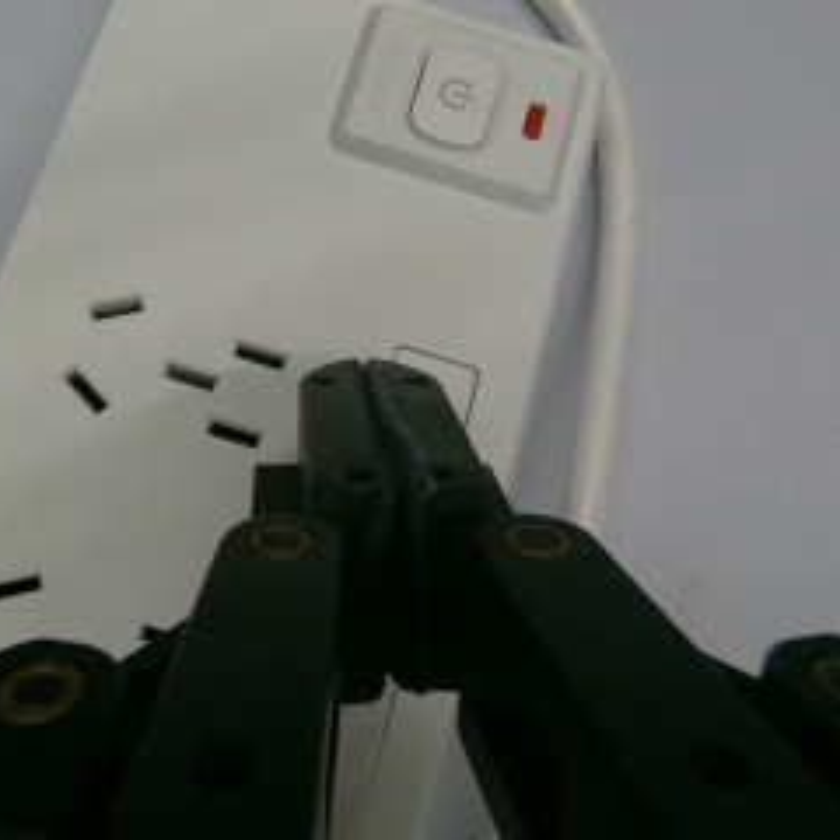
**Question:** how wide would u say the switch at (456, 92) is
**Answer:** 13 mm

